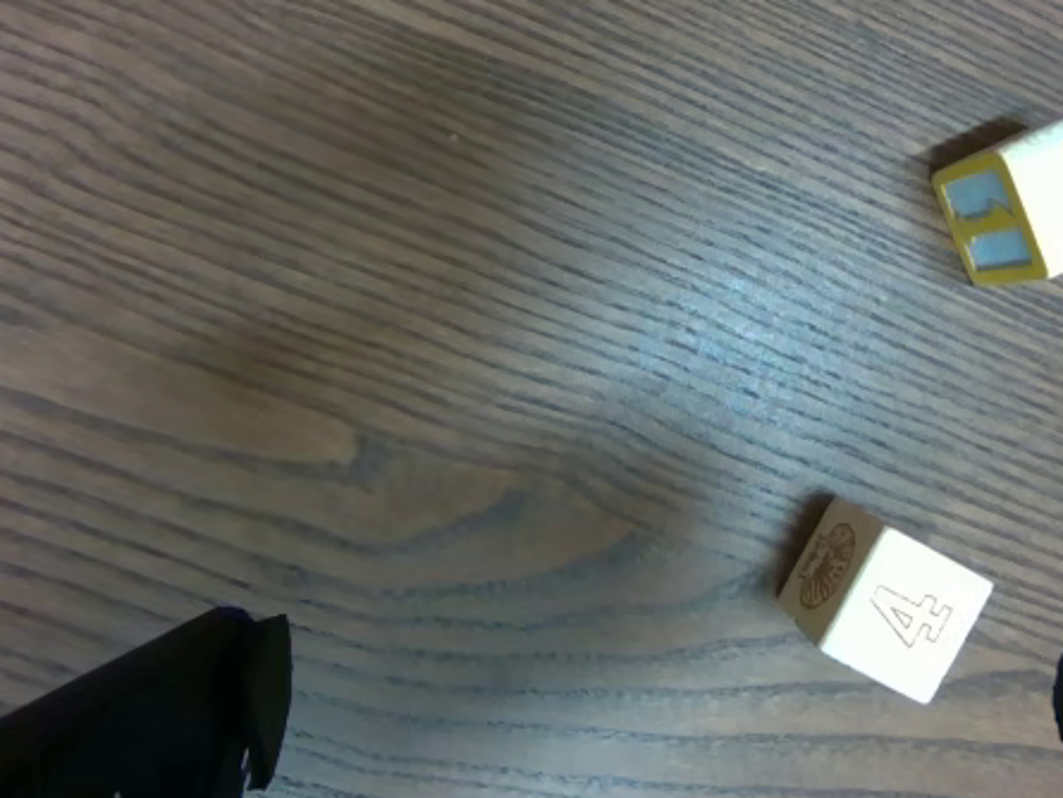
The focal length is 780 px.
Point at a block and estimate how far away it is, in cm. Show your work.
Pixel: (887, 600)
Edge pixels: (800, 554), (961, 648)
Size in the image = √((961 - 800)² + (648 - 554)²) = 186 px
True size ≈ 4.0 cm
Depth = focal length · true size / size in the image = 780 · 4.0 / 186 = 16.8 cm
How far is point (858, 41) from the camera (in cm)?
18.4
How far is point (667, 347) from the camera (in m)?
0.18
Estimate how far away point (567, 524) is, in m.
0.18
